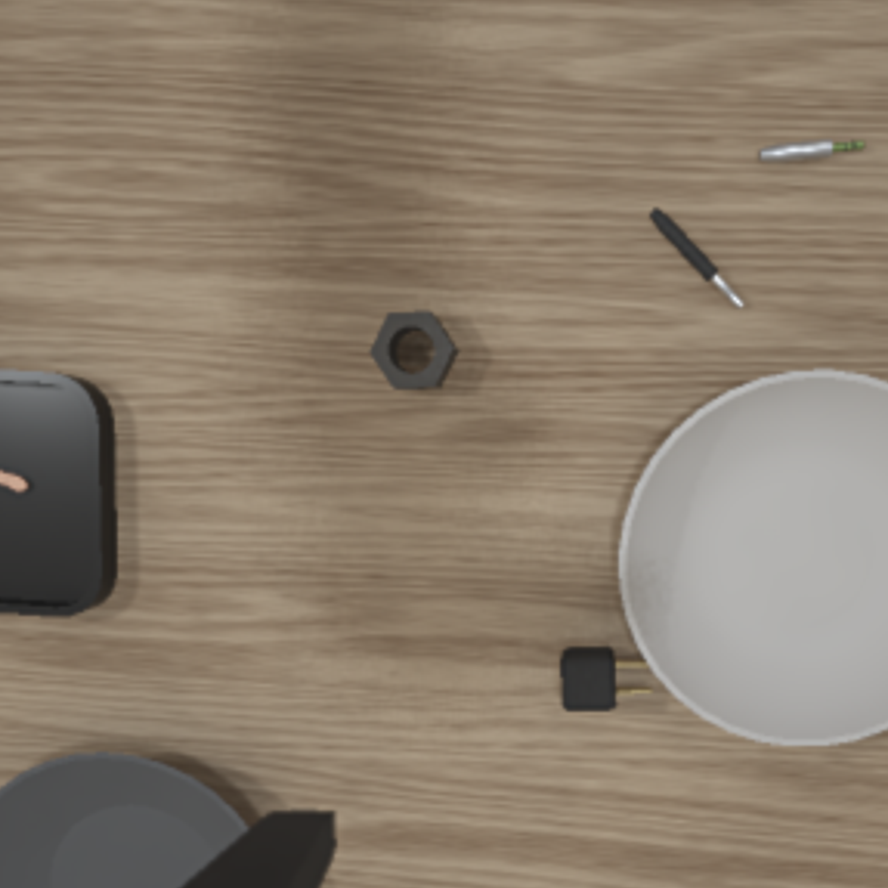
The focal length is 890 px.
The jaws are nearer to one of the charger at x=592, y=679 and the spot at pixel x=329, y=651, namely the charger at x=592, y=679.
Straight-line range from the fingertips to the spot at pixel x=13, y=171: 43.7 centimeters.
Relative to the camera, the nut at x=391, y=341 sits at a depth of 39.0 centimeters.
Pointing the fingers straight at the plug at x=694, y=255 calls for a shift of 5.0 centimeters to the right and 11.0 centimeters up.
Getting the TCP in line with the nut at x=391, y=341 takes 8.2 centimeters to the left and 7.4 centimeters up.
The up/down offset of the plug at x=806, y=150 from the tool axis, in the gripper's frame, is 15.3 centimeters up.
